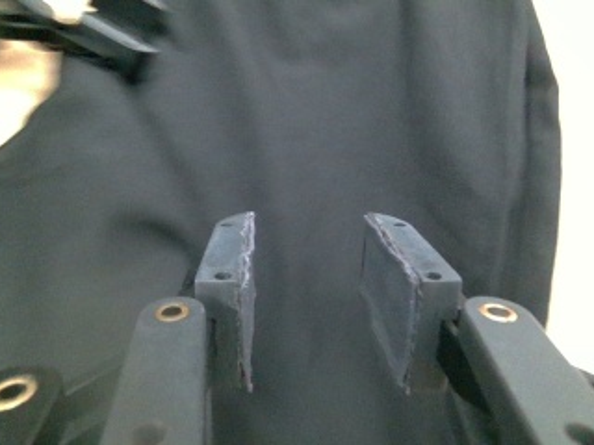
### Depth estimate for point column 238, row 332, please.
Looks like 0.075 m.

### Point column 502, row 117 — depth?
Somewhere near 0.220 m.

### How far is point column 249, row 123 from me, looking through this camera?
Somewhere near 0.215 m.

### What's the distance between point column 238, row 332 and point column 496, row 301?
roughly 0.047 m

### Would you say point column 121, row 149 lies more than 0.1 m from where the camera is?
Yes

### Which one is less deep in the scene, point column 193, row 76 or point column 413, row 292?
Going with point column 413, row 292.

